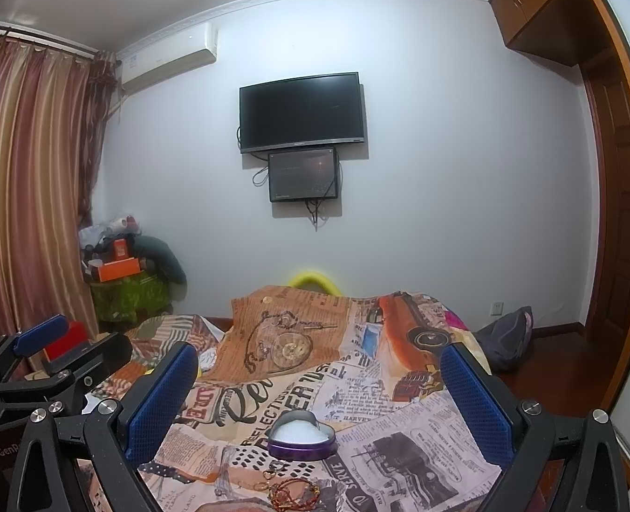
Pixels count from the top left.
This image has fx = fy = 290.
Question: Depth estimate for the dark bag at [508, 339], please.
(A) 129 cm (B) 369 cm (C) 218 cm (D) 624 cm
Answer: A

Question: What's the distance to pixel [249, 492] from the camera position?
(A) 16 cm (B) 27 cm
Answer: B

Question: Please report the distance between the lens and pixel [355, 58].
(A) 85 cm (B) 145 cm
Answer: B

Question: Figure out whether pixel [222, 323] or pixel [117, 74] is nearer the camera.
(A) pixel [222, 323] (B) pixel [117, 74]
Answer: A

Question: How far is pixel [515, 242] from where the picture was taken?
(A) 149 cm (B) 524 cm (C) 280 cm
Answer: A

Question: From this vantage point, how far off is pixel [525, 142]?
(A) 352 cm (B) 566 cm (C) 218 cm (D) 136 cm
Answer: D

